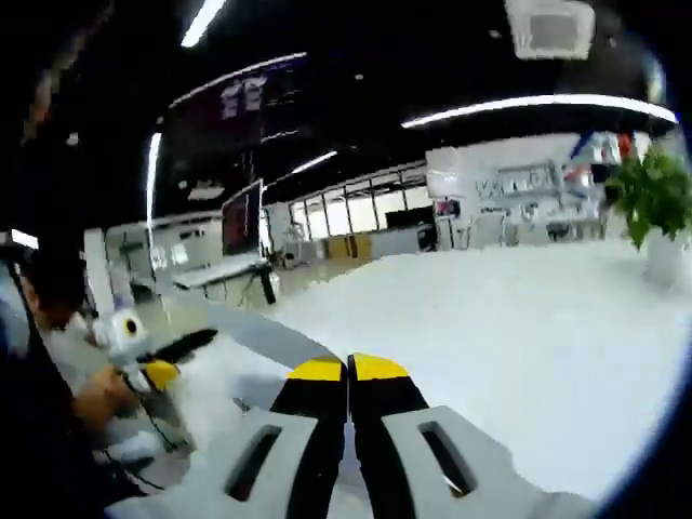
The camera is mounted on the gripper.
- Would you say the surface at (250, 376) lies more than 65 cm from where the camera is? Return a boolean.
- false
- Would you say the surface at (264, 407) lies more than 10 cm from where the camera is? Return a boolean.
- true
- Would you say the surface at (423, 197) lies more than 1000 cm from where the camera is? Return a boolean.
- false
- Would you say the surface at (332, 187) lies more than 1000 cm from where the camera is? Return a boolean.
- false
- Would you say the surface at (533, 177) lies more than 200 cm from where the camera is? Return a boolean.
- true
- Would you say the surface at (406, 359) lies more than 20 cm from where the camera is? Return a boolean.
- true
